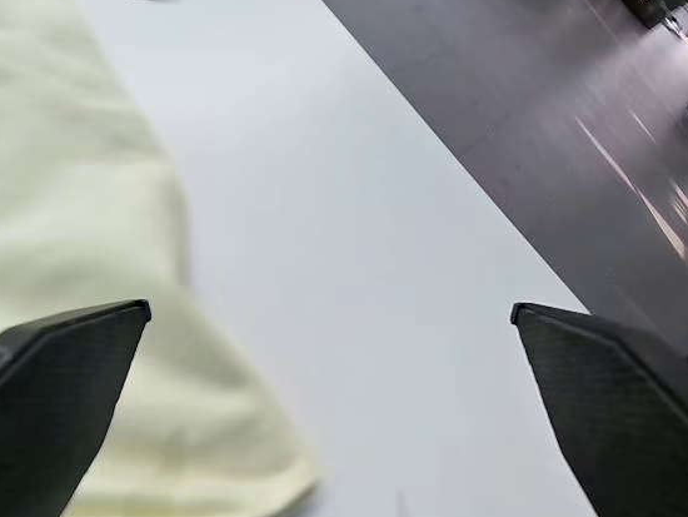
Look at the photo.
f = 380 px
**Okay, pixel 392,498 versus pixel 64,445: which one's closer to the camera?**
pixel 64,445

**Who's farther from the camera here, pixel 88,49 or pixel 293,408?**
pixel 88,49

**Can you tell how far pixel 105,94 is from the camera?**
7.8 inches

